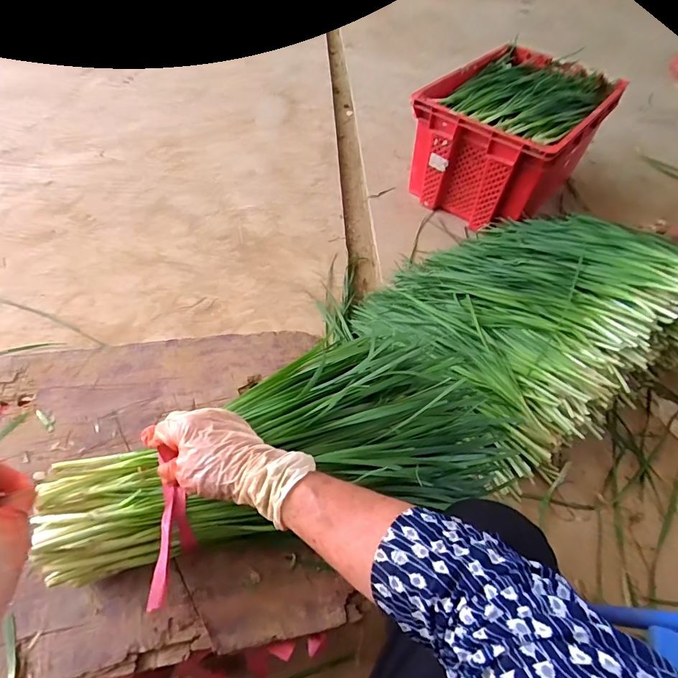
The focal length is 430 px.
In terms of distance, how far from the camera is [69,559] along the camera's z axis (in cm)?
39.1

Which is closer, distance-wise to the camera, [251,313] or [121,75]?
[251,313]

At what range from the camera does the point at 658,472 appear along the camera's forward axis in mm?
875

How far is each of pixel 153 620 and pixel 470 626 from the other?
0.34m

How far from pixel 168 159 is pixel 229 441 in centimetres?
141.4

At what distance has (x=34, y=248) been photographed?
3.844 ft

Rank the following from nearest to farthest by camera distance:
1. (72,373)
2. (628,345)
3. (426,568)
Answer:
1. (426,568)
2. (72,373)
3. (628,345)

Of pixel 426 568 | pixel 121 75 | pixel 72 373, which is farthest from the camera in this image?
pixel 121 75

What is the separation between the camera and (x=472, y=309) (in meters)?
0.95

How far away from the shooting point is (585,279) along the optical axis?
35.11 inches

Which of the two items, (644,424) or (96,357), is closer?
(96,357)

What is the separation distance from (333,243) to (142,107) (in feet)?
3.47

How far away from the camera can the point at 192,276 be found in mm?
1160

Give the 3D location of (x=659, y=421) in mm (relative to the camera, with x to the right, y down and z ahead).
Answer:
(719, 186, 962)

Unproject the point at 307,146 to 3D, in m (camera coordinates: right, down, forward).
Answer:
(-0.117, -0.719, 1.605)

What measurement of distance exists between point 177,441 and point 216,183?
1215mm

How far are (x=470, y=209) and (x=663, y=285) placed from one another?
2.135 feet

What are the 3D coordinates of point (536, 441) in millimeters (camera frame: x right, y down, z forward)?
(371, 193, 808)

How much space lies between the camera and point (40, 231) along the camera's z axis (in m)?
1.21

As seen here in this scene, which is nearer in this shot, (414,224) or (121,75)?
(414,224)

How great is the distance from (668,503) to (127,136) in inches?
75.31

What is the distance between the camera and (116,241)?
3.965ft

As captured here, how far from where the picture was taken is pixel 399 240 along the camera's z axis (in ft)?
4.34
